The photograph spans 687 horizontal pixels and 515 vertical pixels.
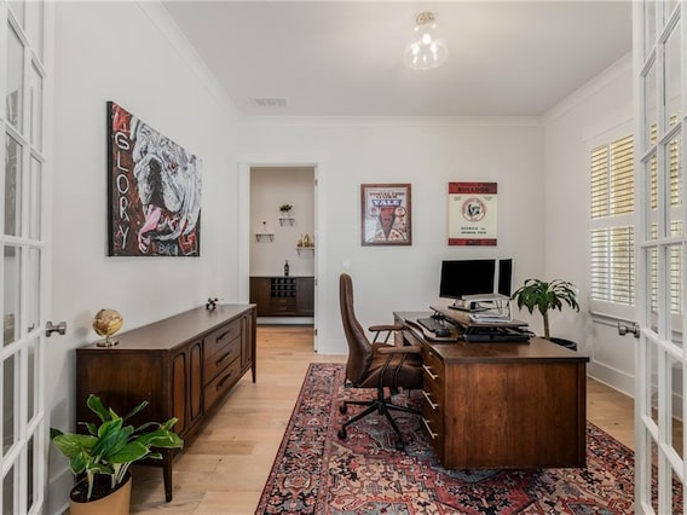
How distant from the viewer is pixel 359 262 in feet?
13.9

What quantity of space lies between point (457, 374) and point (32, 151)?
1.95 m

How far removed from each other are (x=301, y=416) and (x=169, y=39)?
116 inches

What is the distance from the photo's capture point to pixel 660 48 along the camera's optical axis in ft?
3.53

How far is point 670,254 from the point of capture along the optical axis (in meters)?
1.03

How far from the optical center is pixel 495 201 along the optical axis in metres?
4.25

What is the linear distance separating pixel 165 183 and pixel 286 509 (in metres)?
2.15

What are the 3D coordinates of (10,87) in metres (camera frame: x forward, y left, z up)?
(1.05, 1.01, 0.51)

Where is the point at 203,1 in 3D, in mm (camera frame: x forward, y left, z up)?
(2287, 921, 1686)

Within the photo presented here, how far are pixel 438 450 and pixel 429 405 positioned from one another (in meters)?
0.23

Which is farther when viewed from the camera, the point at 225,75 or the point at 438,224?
the point at 438,224

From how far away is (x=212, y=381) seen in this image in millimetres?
2234

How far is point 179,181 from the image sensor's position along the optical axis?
8.80 feet

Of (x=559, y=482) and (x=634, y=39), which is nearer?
(x=634, y=39)

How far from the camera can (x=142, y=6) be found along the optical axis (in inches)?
87.1

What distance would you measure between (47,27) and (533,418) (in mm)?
2628

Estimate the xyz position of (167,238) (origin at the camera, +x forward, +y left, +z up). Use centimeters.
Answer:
(251, 128, 14)

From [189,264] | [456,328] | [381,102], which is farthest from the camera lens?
[381,102]

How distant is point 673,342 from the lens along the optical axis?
1.01 meters

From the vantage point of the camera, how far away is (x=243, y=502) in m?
1.70

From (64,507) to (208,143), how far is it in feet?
9.49

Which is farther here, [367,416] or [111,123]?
[367,416]

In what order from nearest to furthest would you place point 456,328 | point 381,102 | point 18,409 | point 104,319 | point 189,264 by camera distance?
point 18,409 < point 104,319 < point 456,328 < point 189,264 < point 381,102
